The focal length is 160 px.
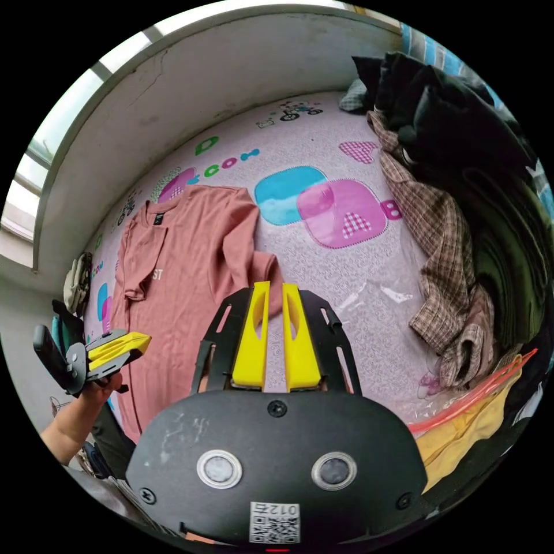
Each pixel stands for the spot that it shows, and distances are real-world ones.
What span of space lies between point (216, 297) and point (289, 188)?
272 millimetres

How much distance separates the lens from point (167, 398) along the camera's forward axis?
281 millimetres

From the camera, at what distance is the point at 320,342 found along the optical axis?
7.4 cm

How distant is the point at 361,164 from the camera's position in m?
0.300

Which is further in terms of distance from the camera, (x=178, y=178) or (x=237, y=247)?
(x=178, y=178)

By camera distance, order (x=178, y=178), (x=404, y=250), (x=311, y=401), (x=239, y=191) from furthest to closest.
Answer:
(x=178, y=178) > (x=239, y=191) > (x=404, y=250) > (x=311, y=401)

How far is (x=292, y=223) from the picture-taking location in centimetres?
30.0

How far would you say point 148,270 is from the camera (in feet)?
1.147

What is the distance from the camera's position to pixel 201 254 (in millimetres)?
321

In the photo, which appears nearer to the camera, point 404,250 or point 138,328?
point 404,250

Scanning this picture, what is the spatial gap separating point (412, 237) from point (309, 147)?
1.114 feet

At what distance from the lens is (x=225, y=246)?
27.9 centimetres

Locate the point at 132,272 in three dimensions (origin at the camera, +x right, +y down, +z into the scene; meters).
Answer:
(-0.428, -0.029, 0.363)

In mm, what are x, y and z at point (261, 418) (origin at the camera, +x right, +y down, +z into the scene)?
(-5, 43, 40)

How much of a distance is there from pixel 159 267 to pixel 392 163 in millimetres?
576

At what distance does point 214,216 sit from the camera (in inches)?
13.06

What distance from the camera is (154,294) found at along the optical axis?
13.49 inches

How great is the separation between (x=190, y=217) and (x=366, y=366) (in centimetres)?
48.9

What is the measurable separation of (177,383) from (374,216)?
0.562m

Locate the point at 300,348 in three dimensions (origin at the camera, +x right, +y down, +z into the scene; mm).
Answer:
(11, 31, 71)

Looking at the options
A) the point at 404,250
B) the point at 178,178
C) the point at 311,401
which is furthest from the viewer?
the point at 178,178

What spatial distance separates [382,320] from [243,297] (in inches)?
9.62

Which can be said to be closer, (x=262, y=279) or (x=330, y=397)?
(x=330, y=397)
